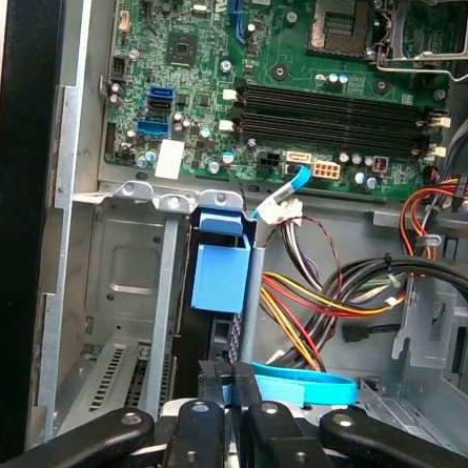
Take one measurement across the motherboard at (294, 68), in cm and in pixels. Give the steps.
Actual span ~ 24.7 cm
Endpoints: (113, 51), (449, 83)
Span in pixels = sqrt((449 - 113)**2 + (83 - 51)**2) = 338 px
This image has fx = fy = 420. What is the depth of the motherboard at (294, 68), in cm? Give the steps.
Distance from the camera = focal length * actual span / span in pixels = 420 * 24.7 / 338 = 30.7 cm
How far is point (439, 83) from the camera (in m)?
0.304
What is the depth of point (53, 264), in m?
0.156
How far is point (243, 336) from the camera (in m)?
0.180
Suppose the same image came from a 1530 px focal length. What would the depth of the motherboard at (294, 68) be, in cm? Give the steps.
Distance from the camera = focal length * actual span / span in pixels = 1530 * 24.7 / 338 = 111.8 cm
